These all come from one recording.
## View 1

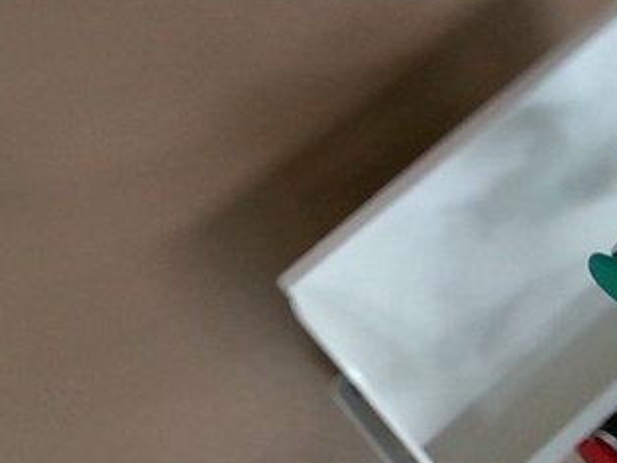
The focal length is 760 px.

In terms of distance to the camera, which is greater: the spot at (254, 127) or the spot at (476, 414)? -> spot at (476, 414)
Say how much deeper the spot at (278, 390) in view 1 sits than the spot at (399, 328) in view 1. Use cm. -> 9.3
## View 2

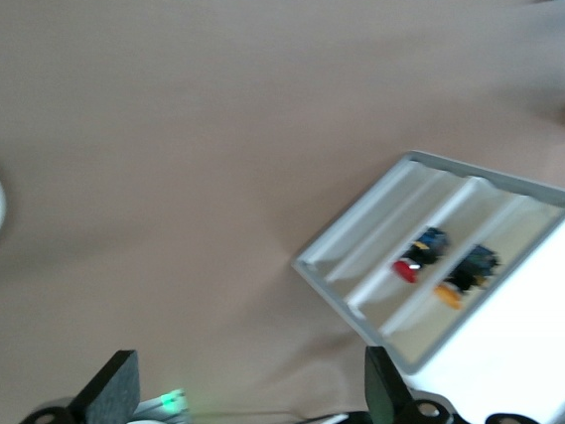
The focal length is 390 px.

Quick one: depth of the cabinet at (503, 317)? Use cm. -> 43.5
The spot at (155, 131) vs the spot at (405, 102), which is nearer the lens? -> spot at (155, 131)
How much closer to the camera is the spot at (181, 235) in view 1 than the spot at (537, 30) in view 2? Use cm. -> 26.4
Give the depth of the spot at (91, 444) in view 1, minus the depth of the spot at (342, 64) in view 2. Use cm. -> -8.1
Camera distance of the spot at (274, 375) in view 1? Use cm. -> 53.3
